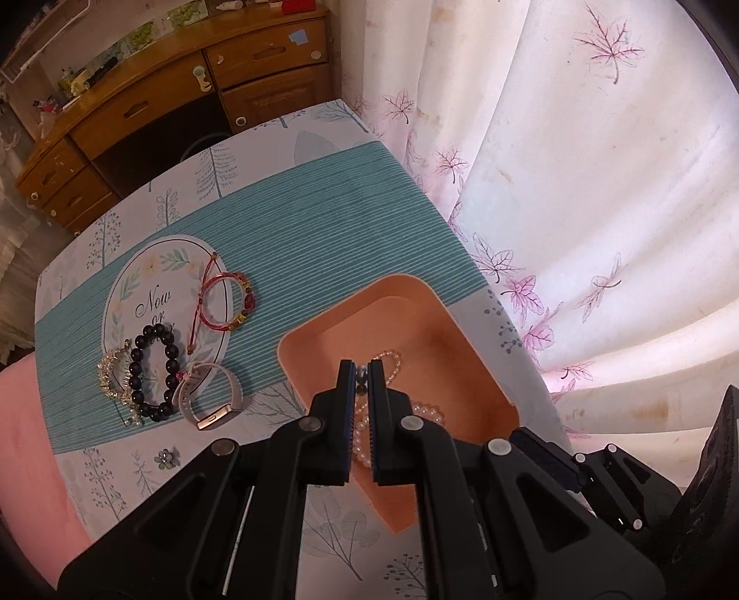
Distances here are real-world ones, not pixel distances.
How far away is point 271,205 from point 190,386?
0.707 feet

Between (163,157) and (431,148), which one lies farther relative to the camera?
(163,157)

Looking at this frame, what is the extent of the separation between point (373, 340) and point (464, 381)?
91 mm

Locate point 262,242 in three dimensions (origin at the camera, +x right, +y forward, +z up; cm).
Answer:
(-10.7, 28.8, 5.1)

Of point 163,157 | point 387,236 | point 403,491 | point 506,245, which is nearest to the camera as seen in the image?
point 403,491

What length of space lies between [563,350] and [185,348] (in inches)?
17.06

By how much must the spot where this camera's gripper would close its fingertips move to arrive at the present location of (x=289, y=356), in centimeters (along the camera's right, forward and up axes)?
(-5.7, 8.4, -1.8)

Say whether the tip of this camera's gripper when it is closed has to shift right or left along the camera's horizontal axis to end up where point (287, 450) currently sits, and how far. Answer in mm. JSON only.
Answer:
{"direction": "left", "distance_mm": 21}

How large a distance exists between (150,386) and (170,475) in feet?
0.327

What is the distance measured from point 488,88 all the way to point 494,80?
2.0cm

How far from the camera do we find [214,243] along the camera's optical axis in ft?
0.943

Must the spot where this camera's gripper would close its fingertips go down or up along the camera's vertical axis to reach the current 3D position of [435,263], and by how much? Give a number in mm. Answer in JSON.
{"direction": "up", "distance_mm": 61}

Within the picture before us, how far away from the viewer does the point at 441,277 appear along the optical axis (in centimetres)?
27.5

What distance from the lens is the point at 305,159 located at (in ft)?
1.087

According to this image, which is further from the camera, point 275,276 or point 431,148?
point 431,148

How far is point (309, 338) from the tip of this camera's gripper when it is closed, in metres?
0.116

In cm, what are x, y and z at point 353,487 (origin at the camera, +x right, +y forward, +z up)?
(-0.7, 20.4, -17.4)

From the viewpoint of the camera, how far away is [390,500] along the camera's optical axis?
19.1cm

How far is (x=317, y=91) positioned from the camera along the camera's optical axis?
0.737m

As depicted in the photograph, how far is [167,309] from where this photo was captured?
0.852 ft

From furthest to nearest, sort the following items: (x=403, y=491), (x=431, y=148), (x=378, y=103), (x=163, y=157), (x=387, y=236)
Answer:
1. (x=163, y=157)
2. (x=378, y=103)
3. (x=431, y=148)
4. (x=387, y=236)
5. (x=403, y=491)

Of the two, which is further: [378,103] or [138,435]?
[378,103]

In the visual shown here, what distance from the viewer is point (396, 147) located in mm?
662

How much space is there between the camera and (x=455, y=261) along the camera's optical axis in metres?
0.281

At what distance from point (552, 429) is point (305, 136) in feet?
1.536

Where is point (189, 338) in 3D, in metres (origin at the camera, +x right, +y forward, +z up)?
(-0.177, 0.250, -0.050)

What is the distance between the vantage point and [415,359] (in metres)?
0.245
